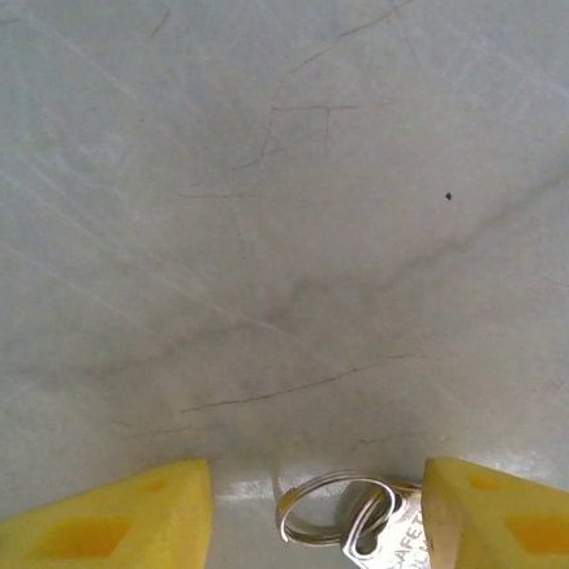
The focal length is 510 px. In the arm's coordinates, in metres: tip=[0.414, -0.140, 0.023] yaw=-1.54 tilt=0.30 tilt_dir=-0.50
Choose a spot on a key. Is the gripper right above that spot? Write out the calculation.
Key: pixel (387, 542)
Spot straight below the gripper: (313, 476)
Offset right in the image: about 0.015 m
Offset up in the image: about -0.015 m
Image right, in the arm's axes = (cos(yaw), sin(yaw)) = (cos(-1.54), sin(-1.54)) = (0.031, -1.000)
Image up, in the arm's axes = (-sin(yaw), cos(yaw)) = (1.000, 0.031)
Move = offset right * image right + offset up * image up = 0.015 * (0.031, -1.000) + (-0.015) * (1.000, 0.031) = (-0.015, -0.015) m
New position = tip + move = (0.414, -0.140) + (-0.015, -0.015) = (0.399, -0.155) m
Distance to move = sqrt((-0.015)^2 + (-0.015)^2) = 0.021 m
Lined up (within 0.02 m)? 0.021 >= 0.02, so no
